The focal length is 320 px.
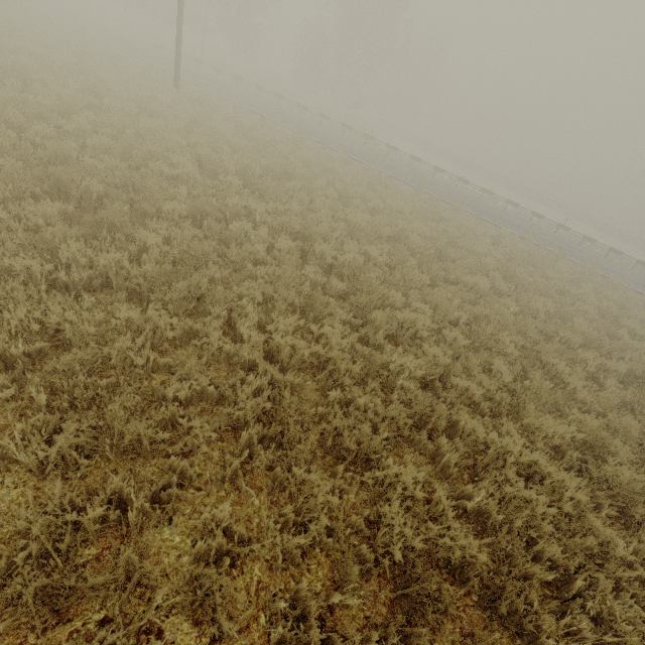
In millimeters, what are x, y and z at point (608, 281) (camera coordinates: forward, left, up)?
(17641, -15628, 2233)

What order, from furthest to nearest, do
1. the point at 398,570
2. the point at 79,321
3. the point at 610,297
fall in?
the point at 610,297 > the point at 79,321 > the point at 398,570

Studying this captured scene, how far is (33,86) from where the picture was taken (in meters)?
8.79

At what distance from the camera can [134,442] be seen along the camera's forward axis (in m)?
3.02

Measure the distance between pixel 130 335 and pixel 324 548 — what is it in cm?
336

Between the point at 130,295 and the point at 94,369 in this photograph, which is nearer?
the point at 94,369

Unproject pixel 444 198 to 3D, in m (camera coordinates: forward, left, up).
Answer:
(19.38, -7.36, 7.48)

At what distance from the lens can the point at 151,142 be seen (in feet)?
30.1

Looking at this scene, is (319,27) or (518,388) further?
(319,27)

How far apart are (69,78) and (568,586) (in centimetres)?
1735

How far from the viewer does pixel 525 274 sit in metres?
11.2

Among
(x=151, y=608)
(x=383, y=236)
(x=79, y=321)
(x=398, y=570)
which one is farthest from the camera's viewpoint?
(x=383, y=236)

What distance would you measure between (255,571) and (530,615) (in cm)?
263

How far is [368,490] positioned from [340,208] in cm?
863

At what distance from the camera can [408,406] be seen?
475 centimetres

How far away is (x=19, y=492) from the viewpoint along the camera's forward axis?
107 inches

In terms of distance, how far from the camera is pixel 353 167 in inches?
660

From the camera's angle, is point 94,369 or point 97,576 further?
point 94,369

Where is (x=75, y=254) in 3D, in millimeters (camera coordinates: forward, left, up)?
(4477, 3434, 944)

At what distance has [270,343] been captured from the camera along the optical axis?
475 centimetres
